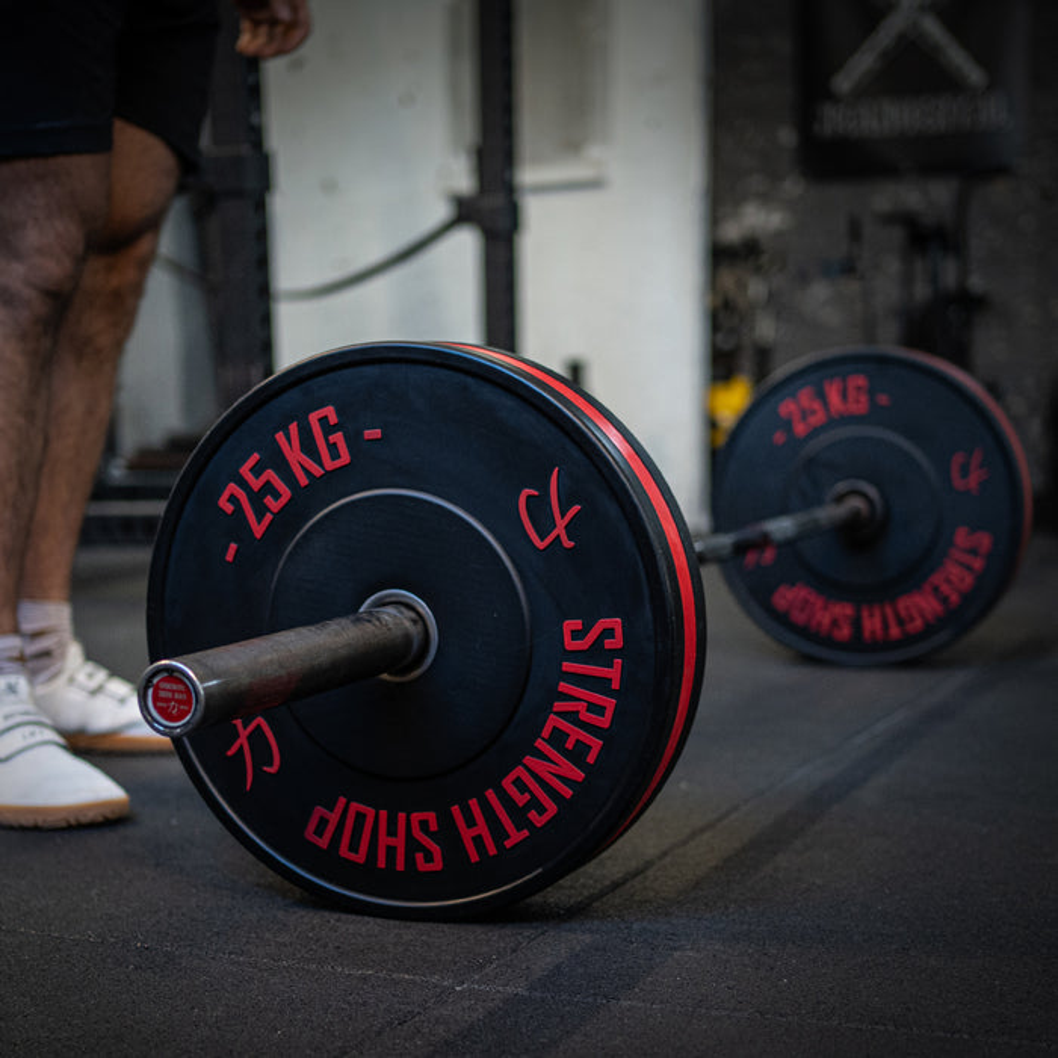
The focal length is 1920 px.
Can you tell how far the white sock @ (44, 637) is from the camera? ~2.24 metres
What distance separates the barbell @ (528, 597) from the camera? ~1.68 metres
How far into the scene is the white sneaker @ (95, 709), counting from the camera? ~2.29 metres
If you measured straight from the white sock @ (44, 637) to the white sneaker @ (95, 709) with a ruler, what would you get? ~0.11 metres
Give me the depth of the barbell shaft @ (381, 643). ~1.67 metres
